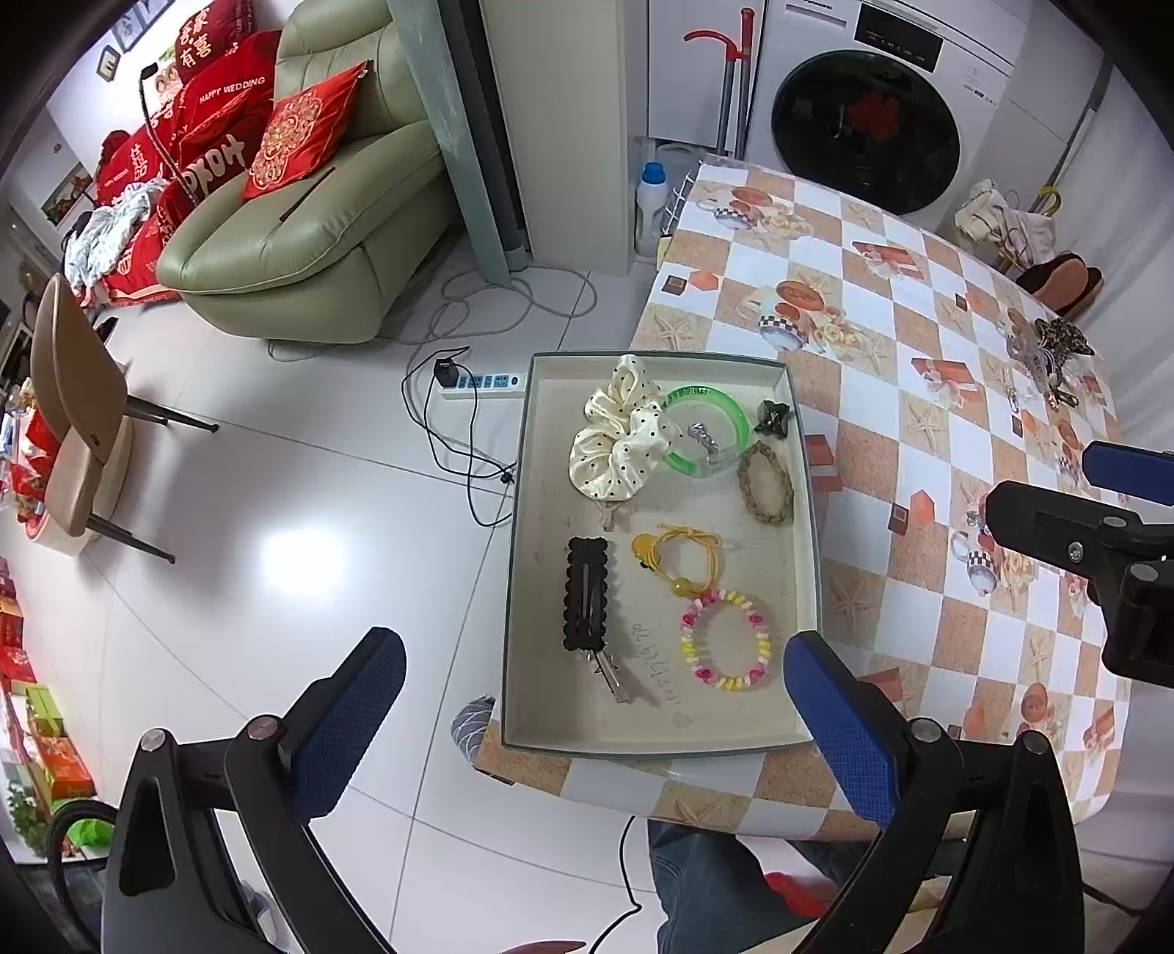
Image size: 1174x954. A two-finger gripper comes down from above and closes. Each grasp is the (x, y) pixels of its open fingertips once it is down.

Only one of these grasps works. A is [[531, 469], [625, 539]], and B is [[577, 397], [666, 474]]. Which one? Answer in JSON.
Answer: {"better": "B", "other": "misses"}

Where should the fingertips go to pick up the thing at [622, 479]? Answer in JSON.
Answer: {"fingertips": [[571, 407], [664, 481]]}

